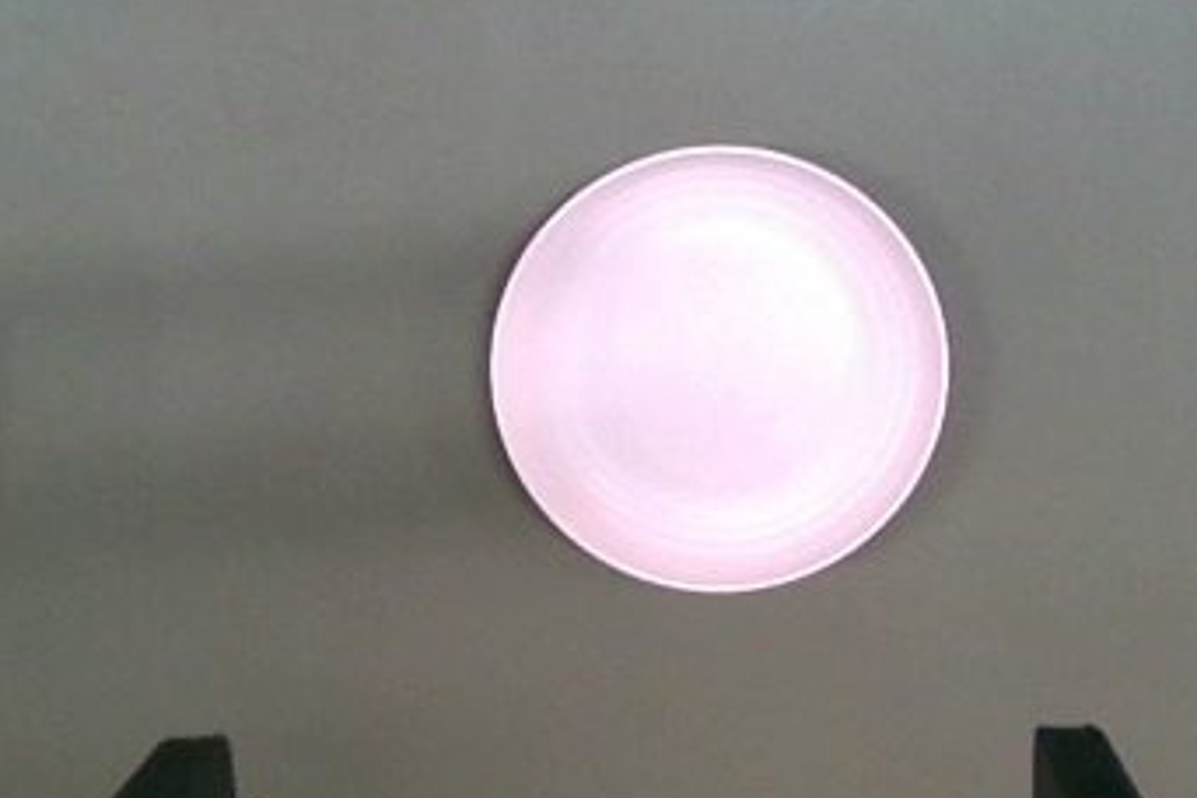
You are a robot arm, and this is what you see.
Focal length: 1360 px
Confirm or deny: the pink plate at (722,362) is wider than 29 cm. No.
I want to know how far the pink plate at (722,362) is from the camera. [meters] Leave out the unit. 0.599
